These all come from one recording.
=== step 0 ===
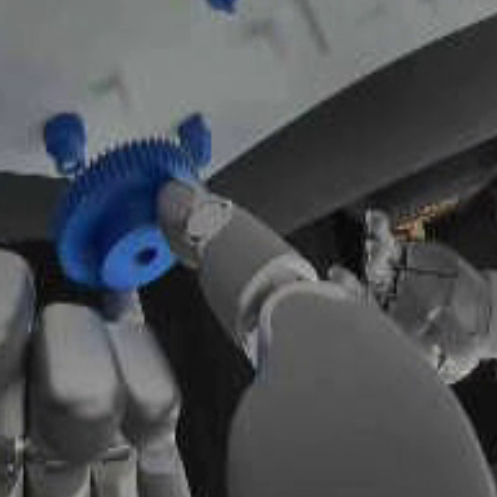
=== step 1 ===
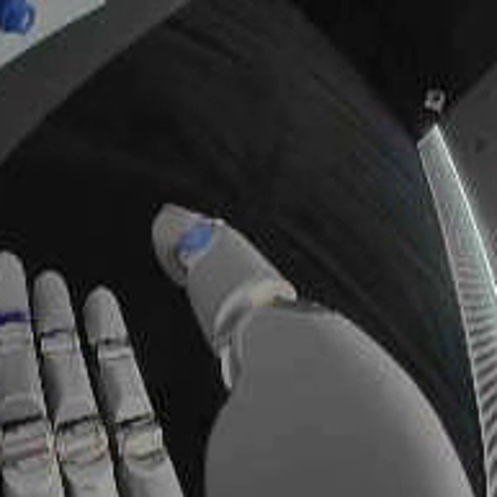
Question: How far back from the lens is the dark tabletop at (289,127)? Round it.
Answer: 137 cm.

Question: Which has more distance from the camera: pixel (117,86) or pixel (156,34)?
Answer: Pixel (156,34).

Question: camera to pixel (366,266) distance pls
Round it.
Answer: 121 cm.

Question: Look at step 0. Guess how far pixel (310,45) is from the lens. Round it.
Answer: 20 cm.

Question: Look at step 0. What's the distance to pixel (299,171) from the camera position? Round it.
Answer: 41 cm.

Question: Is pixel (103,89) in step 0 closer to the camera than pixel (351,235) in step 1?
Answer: Yes.

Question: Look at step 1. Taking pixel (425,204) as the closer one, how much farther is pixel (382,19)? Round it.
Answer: 36 cm.

